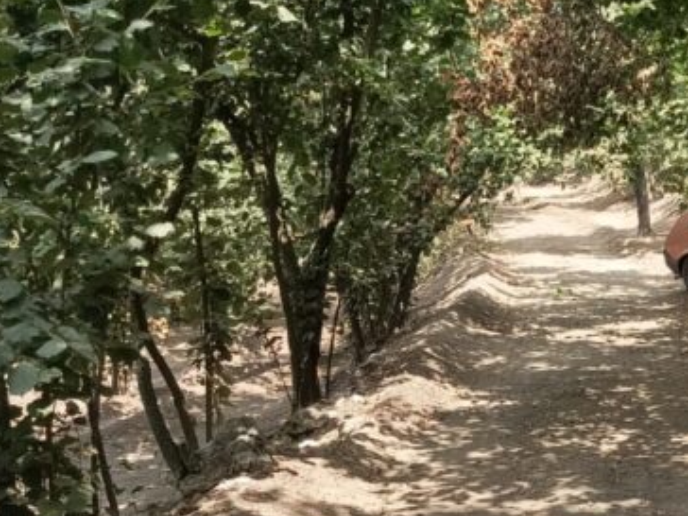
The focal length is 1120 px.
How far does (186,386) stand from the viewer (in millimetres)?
17923

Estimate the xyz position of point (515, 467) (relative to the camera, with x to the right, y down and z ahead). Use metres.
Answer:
(1.39, 1.71, 9.04)

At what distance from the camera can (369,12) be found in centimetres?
951

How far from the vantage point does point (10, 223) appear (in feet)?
16.8

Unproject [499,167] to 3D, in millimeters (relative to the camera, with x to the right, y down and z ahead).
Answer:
(2258, -1313, 16158)

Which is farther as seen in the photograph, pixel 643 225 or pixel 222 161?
pixel 643 225

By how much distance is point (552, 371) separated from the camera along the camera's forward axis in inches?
524

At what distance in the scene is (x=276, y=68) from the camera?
8756mm

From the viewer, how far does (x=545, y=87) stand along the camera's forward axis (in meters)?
16.7

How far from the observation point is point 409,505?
819 centimetres

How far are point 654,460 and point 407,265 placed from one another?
7.85 m

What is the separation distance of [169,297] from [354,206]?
21.7ft

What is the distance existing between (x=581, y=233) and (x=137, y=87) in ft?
106

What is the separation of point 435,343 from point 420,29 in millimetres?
5260

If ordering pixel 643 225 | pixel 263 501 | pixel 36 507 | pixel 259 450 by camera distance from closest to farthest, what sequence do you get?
1. pixel 36 507
2. pixel 263 501
3. pixel 259 450
4. pixel 643 225

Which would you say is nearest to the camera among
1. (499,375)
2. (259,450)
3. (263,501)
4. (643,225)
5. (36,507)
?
(36,507)

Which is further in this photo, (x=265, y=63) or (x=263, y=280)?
(x=263, y=280)

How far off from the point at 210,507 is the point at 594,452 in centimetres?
331

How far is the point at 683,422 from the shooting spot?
9.94 metres

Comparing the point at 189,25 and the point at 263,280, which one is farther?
the point at 263,280

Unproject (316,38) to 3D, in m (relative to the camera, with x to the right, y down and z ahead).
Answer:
(-0.18, -1.67, 8.85)

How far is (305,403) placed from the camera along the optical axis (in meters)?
11.6

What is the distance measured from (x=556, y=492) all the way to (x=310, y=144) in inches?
172
